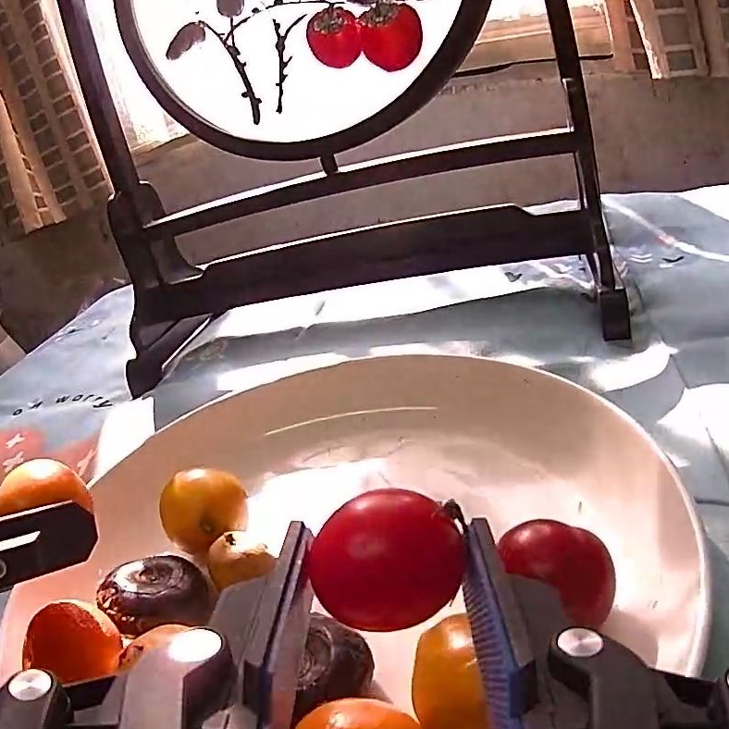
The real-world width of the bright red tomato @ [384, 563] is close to 3.0 cm.
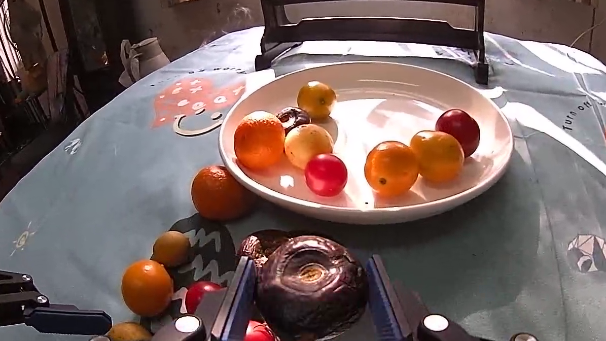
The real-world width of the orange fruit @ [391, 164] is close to 3.6 cm.
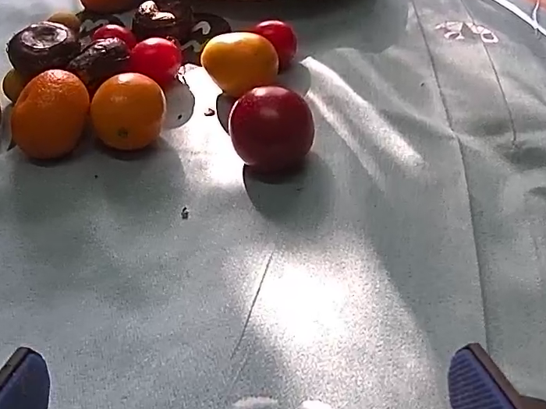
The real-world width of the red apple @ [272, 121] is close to 3.9 cm.
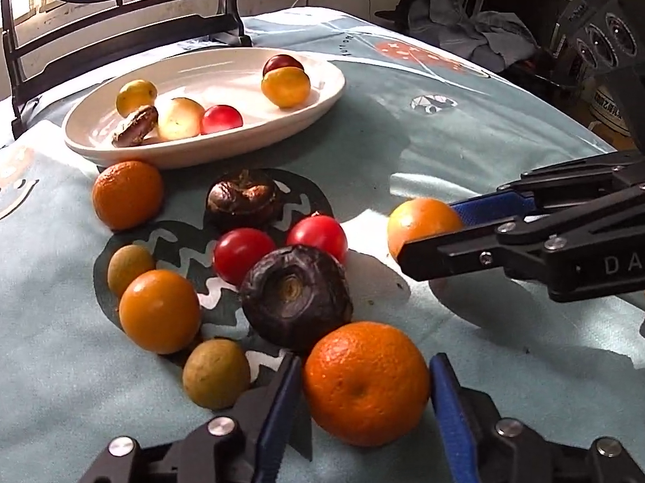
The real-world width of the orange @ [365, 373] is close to 4.1 cm.
